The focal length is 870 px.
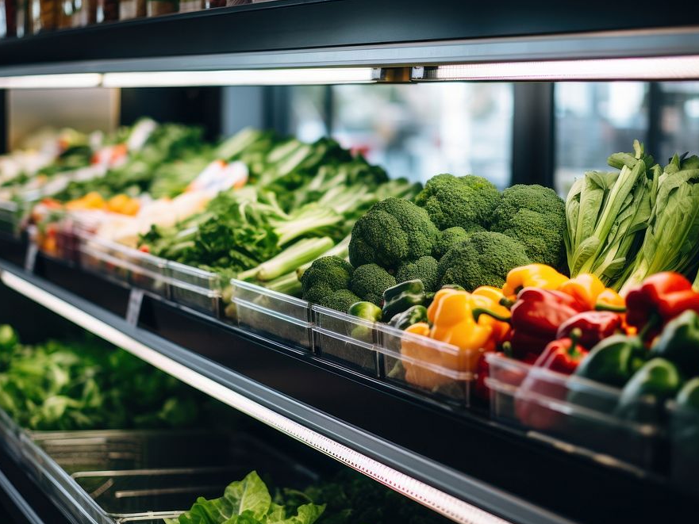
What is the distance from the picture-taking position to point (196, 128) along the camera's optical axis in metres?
4.91

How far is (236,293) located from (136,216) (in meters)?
1.60

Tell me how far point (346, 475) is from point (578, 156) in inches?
281

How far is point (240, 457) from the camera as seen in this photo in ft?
9.76

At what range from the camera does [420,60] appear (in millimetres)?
1409

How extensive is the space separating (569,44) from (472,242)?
2.15 feet

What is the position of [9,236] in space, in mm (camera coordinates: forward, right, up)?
(3638, -1423, 106)

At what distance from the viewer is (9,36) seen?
11.8ft

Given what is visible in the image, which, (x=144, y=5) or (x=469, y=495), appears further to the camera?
(x=144, y=5)

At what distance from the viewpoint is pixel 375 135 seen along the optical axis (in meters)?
11.2

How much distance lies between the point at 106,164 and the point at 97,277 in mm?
2217

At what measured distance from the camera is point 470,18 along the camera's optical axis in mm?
1303

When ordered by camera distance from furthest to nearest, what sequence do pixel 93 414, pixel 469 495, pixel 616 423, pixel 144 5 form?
pixel 93 414 → pixel 144 5 → pixel 469 495 → pixel 616 423

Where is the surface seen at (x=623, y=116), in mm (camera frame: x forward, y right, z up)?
(8610, 2726, 1446)

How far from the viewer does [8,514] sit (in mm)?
3114

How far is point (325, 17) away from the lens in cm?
164

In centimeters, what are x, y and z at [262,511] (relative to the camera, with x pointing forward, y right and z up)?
(218, -22, -63)

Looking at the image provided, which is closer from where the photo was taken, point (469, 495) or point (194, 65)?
point (469, 495)

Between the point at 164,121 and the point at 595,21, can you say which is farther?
the point at 164,121

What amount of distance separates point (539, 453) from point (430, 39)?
67cm

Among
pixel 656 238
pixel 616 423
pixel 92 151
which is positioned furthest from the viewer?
pixel 92 151

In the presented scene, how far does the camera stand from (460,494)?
1.28m

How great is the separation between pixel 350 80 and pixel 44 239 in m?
2.09
